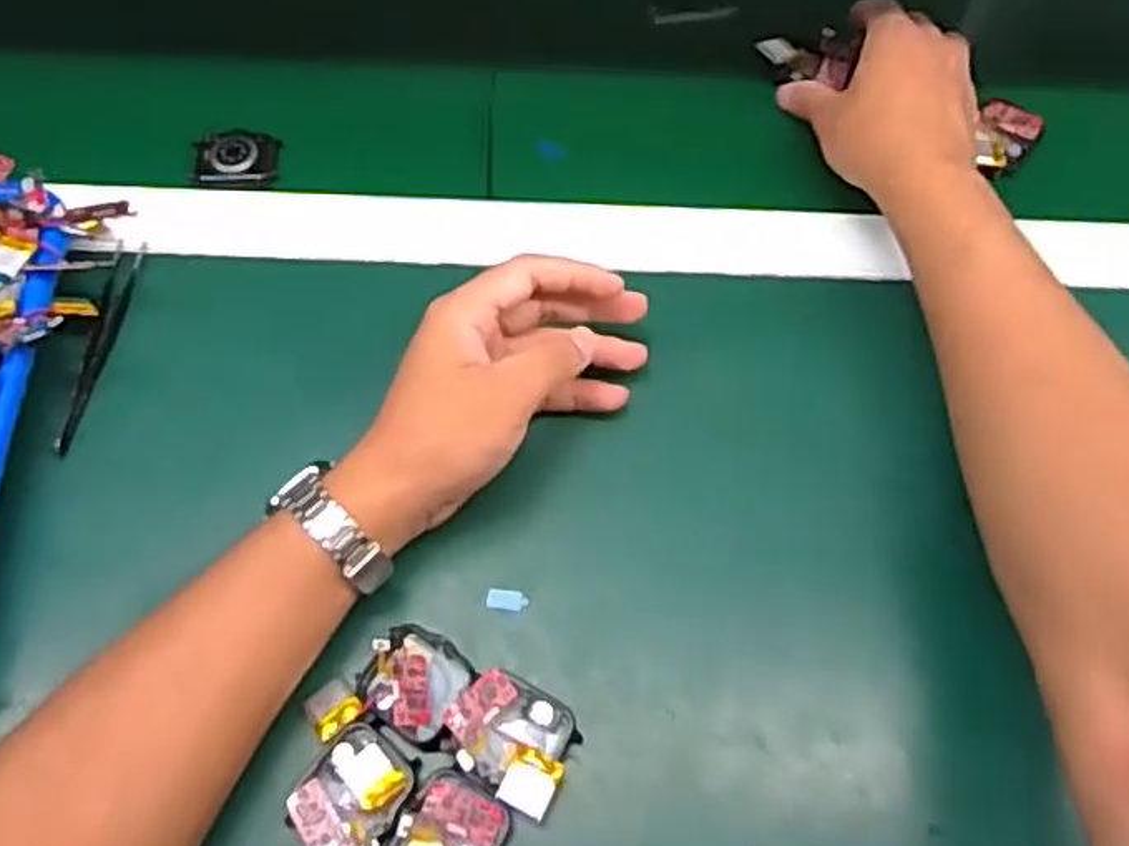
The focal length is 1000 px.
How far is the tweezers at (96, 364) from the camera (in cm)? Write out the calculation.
Opposite edges: (133, 254), (60, 456)
Real span parallel to the image plane ≈ 10.6 cm
Span in the image = √((133 - 60)² + (456 - 254)²) = 215 px
Depth = focal length × real span / span in the image = 1000 × 10.6 / 215 = 49.3 cm
